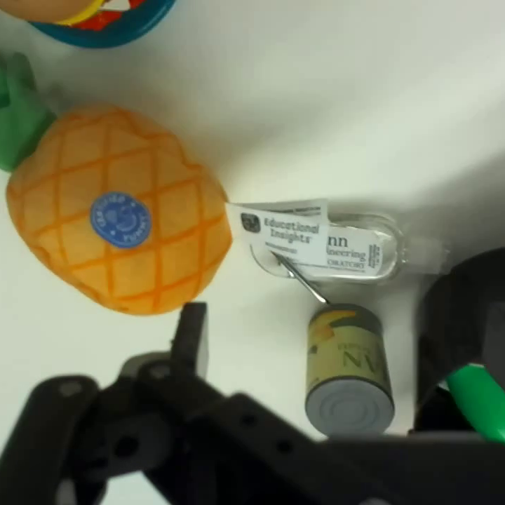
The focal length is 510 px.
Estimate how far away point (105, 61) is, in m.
0.249
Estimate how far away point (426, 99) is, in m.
0.238
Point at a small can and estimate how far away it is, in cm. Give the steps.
Position in the image: (347, 365)
Opposite edges: (306, 370), (388, 368)
Apparent size = √((388 - 306)² + (370 - 368)²) = 82 px
True size ≈ 4.1 cm
Distance from the camera = focal length × true size / apparent size = 510 × 4.1 / 82 = 25.5 cm
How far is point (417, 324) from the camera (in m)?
0.301
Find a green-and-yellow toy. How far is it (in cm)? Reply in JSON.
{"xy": [487, 407], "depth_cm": 25.5}
